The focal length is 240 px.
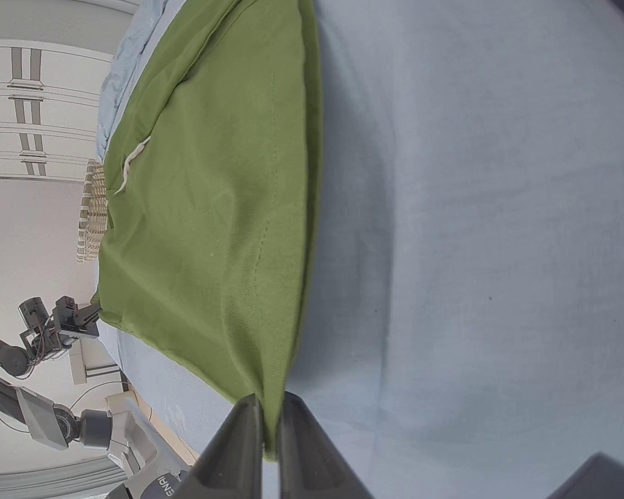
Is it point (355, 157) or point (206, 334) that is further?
point (206, 334)

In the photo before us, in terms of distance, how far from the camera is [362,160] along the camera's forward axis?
85 mm

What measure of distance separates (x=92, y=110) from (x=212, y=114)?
1.848 m

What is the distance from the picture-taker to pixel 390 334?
7.7cm

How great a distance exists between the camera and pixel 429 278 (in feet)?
0.226

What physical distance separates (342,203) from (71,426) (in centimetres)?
59.8

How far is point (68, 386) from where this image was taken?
1719 mm

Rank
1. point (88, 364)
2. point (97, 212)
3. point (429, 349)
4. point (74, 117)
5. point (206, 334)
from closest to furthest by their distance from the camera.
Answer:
point (429, 349) → point (206, 334) → point (97, 212) → point (74, 117) → point (88, 364)

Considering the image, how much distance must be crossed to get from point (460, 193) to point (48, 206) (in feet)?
10.380

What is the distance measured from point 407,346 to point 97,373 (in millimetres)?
3833

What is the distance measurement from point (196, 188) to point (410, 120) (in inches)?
5.30

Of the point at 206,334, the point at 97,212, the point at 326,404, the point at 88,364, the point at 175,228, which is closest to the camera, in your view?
the point at 326,404

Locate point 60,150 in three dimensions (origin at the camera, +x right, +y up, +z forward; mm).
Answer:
(-1965, 896, 1204)

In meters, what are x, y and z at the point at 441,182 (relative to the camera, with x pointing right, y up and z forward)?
(0.039, 0.020, 0.068)

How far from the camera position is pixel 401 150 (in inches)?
2.98

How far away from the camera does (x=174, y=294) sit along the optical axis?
157 millimetres

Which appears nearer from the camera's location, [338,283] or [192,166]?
[338,283]

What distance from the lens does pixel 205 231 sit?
0.144 metres

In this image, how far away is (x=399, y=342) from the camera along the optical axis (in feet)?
0.246

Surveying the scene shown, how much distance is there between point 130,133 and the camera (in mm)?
235

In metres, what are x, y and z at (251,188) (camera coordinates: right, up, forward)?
(-0.029, 0.030, 0.114)

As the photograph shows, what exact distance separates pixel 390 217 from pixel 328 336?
51 mm

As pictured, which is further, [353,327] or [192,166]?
[192,166]
